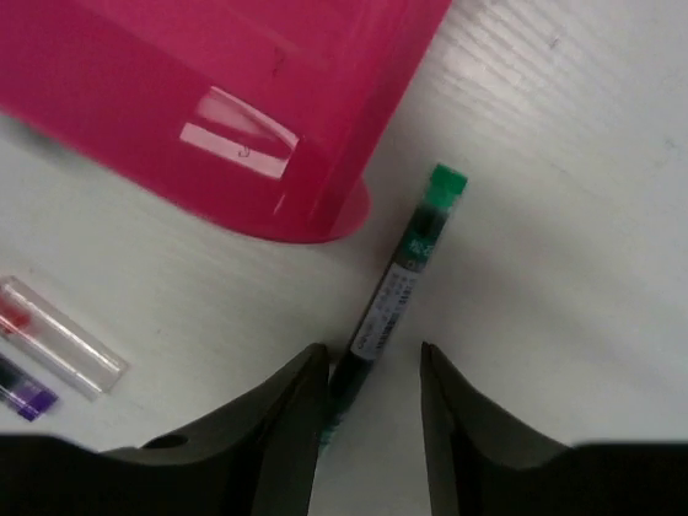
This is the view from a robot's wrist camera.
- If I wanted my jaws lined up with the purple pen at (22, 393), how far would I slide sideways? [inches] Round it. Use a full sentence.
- The lateral offset of the purple pen at (22, 393) from the gripper fingertips is 5 inches left.
